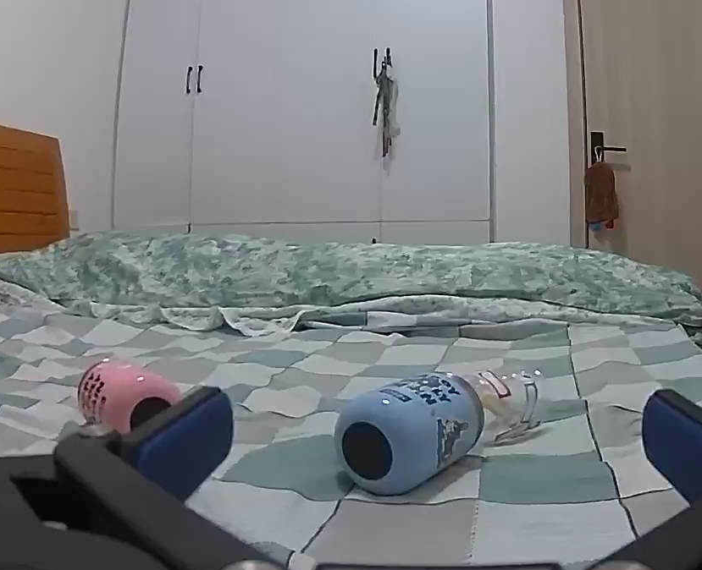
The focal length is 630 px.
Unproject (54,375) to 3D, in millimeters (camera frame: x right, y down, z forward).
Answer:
(-423, 131, 818)

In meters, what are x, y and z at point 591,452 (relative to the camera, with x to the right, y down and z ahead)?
(0.199, 0.144, 0.491)

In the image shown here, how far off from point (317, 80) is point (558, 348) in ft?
6.069

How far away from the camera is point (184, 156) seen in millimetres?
2644

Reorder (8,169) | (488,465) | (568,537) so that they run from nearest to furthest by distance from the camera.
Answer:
(568,537)
(488,465)
(8,169)

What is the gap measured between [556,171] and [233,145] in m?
1.322

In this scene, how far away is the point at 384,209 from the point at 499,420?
1.938 meters

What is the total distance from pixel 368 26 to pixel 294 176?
68.1cm

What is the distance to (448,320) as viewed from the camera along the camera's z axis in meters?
1.136

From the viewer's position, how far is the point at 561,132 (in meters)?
2.240

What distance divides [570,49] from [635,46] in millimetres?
265

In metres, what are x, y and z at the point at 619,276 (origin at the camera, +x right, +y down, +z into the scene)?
(0.547, -0.014, 1.208)

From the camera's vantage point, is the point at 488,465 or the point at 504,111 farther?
the point at 504,111

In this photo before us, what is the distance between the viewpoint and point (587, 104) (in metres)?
2.206

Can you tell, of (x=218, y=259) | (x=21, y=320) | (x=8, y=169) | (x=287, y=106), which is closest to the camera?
(x=21, y=320)

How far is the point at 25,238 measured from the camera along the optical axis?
82.04 inches

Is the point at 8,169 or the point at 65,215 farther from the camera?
the point at 65,215

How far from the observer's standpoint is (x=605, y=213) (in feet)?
7.153

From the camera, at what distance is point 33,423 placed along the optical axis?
56.1 centimetres

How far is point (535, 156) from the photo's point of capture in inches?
89.42

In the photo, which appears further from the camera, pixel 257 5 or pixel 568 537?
pixel 257 5

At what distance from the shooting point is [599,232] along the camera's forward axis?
2223mm

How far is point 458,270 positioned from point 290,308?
1.124 feet
